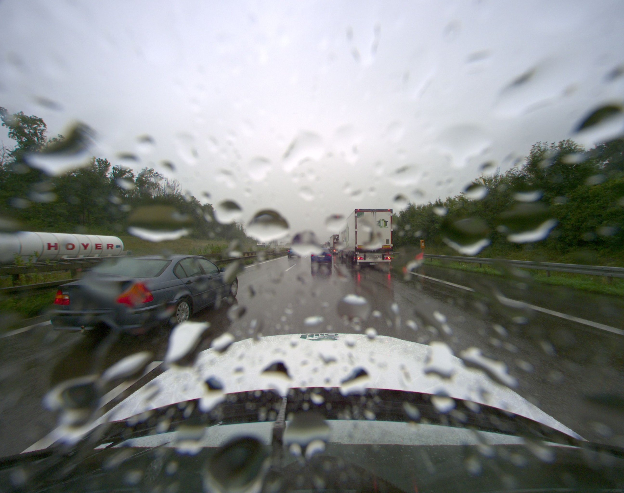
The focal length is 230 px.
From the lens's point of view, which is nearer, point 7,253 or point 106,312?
point 106,312

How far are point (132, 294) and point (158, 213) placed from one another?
85.6 m

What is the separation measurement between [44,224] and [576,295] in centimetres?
6461

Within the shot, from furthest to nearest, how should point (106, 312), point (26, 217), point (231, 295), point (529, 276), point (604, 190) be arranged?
point (26, 217) → point (604, 190) → point (529, 276) → point (231, 295) → point (106, 312)

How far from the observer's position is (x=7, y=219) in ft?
115

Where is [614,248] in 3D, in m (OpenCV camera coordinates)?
(13.35, 0.13, 10.46)

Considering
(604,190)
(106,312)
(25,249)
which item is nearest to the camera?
(106,312)

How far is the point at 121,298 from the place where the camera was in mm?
3439

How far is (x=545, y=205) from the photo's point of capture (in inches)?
543

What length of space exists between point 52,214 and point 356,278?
60652 millimetres

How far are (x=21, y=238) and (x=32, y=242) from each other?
80 cm

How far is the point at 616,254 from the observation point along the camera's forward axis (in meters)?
10.0

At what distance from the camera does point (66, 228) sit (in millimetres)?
39391

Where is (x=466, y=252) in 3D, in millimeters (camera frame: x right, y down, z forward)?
(13115, 652, 20360)

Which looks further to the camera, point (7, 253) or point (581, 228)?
point (7, 253)

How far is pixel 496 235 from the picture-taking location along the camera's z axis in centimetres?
1741

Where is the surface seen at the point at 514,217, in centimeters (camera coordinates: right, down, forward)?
(1330, -185, 1568)

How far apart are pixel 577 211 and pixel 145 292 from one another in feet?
57.0

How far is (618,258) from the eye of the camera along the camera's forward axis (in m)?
9.54

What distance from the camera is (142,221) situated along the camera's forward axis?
6660 centimetres

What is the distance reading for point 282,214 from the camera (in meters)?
41.9

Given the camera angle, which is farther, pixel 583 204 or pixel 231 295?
pixel 583 204

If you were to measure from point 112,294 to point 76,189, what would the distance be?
78946 millimetres
